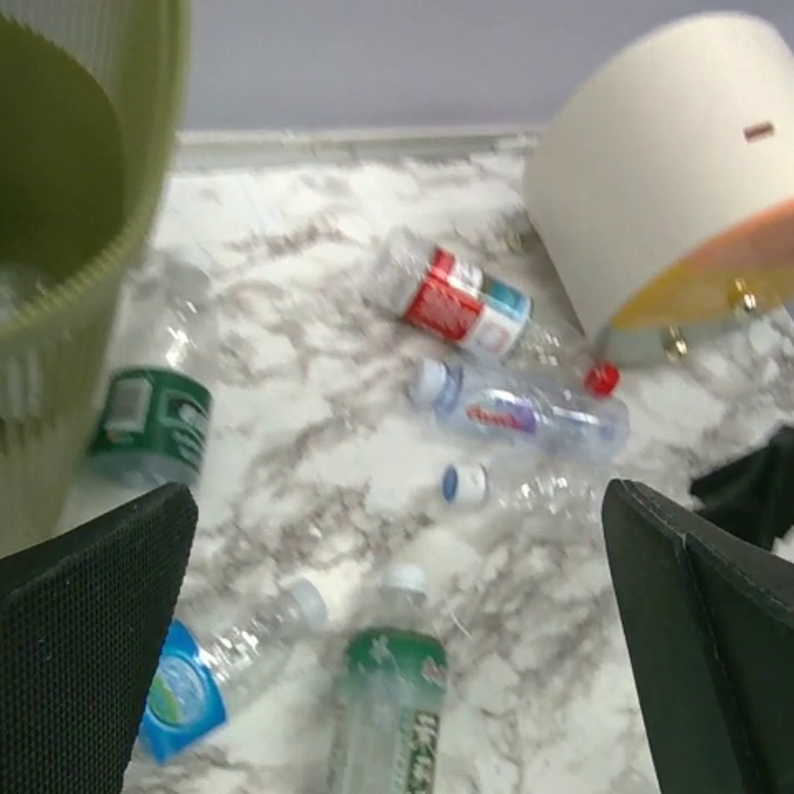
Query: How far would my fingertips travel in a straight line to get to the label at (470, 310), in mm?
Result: 420 millimetres in a straight line.
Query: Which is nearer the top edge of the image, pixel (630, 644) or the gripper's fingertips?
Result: The gripper's fingertips are nearer the top of the image than pixel (630, 644).
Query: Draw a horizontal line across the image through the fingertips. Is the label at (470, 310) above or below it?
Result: The label at (470, 310) appears above the fingertips in the image.
